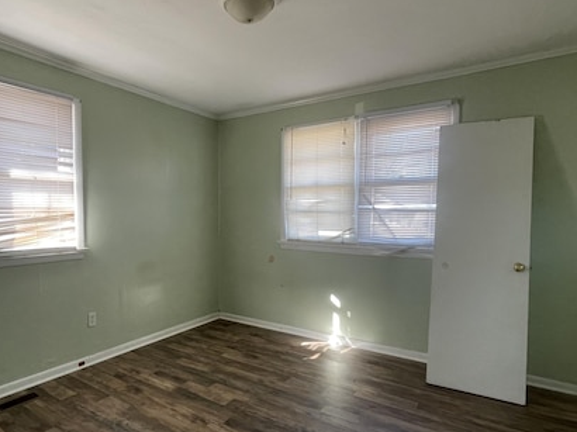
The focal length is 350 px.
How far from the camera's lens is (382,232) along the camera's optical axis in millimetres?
3488

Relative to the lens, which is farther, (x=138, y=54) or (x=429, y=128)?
(x=429, y=128)

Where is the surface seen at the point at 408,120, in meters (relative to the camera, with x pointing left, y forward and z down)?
(-1.03, 3.40, -0.84)

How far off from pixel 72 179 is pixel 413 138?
2.98 m

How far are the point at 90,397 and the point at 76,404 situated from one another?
0.11 meters

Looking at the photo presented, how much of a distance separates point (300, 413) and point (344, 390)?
1.59 feet

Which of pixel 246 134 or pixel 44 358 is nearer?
pixel 44 358

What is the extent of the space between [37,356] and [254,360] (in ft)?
5.86

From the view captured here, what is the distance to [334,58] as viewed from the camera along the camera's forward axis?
2.89m

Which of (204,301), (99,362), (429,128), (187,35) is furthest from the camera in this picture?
(204,301)

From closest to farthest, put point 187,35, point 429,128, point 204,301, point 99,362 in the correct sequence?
point 187,35 < point 99,362 < point 429,128 < point 204,301

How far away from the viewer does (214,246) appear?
4.35 meters

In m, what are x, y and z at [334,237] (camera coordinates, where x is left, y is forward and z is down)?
(-0.43, 3.73, 0.23)

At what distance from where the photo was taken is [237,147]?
426cm

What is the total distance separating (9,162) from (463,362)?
12.1 feet

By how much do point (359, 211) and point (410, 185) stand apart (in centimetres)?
51

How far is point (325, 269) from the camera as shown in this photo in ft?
12.3

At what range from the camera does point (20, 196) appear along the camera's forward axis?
2341 millimetres

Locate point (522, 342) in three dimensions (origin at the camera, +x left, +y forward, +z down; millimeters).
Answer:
(-1618, 2690, 912)

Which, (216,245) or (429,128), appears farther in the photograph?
(216,245)

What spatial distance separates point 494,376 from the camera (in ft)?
8.94

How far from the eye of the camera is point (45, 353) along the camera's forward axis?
2452mm

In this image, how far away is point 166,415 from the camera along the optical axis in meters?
2.13
